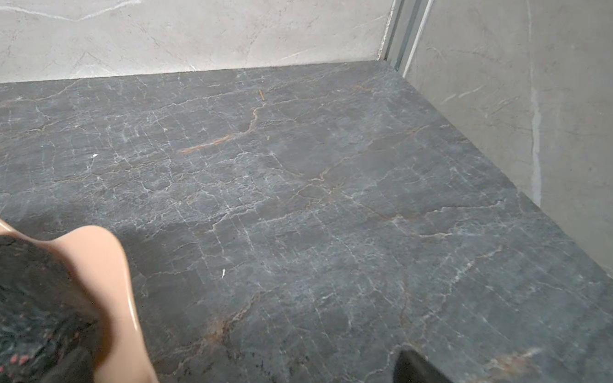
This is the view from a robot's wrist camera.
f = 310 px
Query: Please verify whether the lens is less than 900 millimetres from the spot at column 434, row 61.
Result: yes
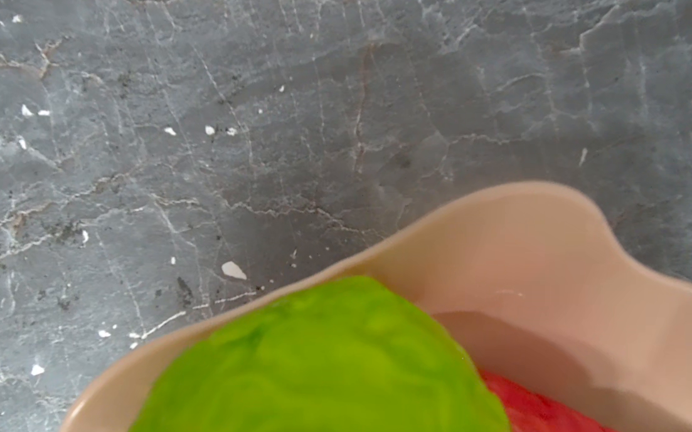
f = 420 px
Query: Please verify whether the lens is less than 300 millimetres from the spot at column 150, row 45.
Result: yes
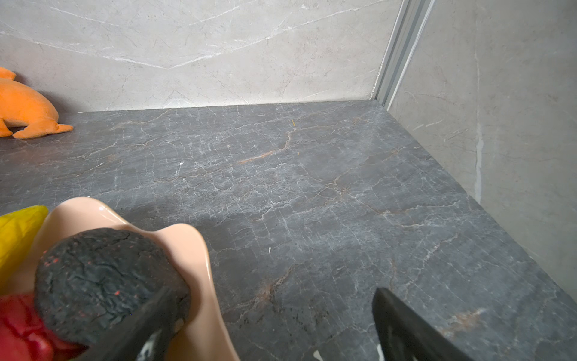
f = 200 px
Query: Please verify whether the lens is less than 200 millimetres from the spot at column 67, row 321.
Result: yes
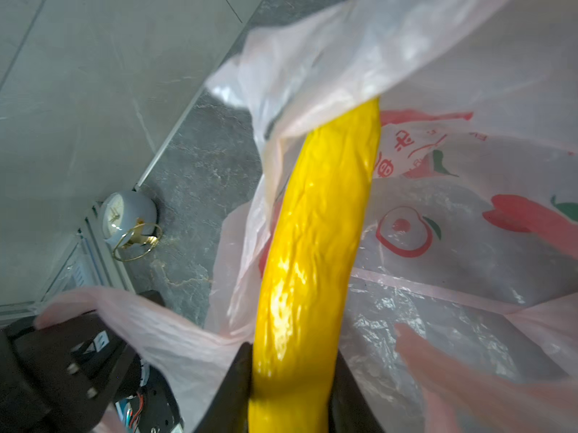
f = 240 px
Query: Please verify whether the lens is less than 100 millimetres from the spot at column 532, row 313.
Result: no
